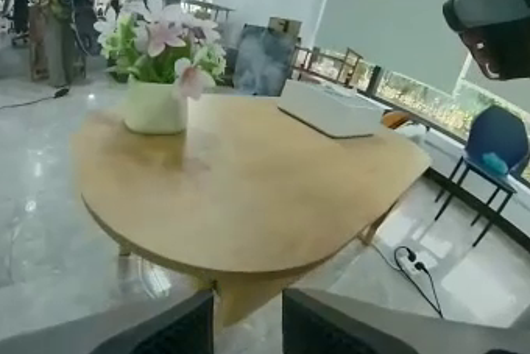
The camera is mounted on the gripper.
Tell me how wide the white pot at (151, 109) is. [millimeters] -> 94 mm
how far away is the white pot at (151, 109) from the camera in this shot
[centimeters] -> 32.0 cm
